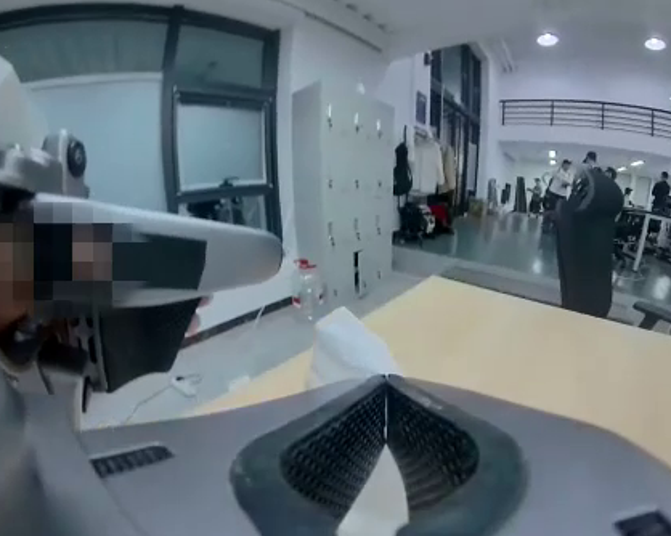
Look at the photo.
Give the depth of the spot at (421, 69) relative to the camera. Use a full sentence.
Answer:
The camera sees the spot at (421, 69) at a depth of 2.642 meters.
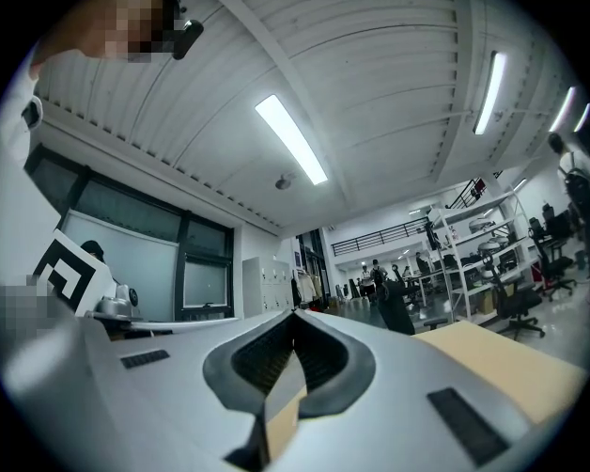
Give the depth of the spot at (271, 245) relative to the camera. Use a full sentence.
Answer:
The camera sees the spot at (271, 245) at a depth of 3.178 meters.
